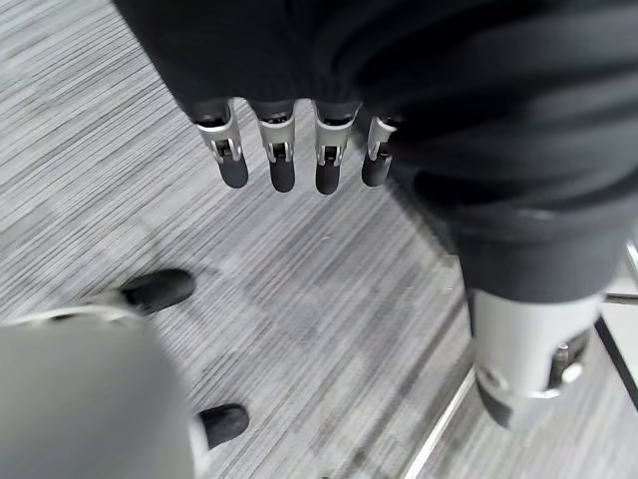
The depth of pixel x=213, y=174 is 607 mm.
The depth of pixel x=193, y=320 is 577 mm.
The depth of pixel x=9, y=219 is 476 mm.
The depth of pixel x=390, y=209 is 786 mm.
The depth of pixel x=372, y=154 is 125 mm.
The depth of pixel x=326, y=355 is 686 mm.
